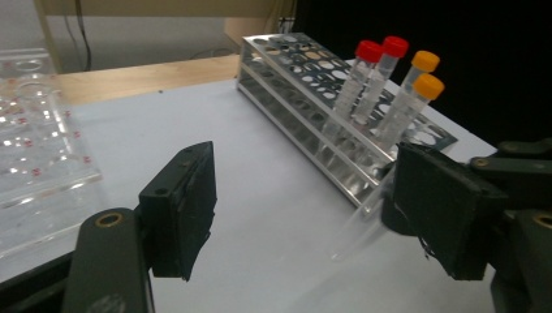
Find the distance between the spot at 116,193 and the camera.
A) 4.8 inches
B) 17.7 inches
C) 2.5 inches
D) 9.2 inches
D)

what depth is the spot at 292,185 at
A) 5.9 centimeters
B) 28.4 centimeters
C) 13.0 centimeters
B)

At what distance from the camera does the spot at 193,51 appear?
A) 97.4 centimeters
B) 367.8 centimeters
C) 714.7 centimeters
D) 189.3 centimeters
D)

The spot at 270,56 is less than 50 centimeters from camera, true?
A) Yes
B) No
A)

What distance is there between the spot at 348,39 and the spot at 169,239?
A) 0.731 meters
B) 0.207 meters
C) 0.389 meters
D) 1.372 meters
D)

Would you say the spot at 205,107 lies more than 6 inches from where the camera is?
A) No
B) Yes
B)

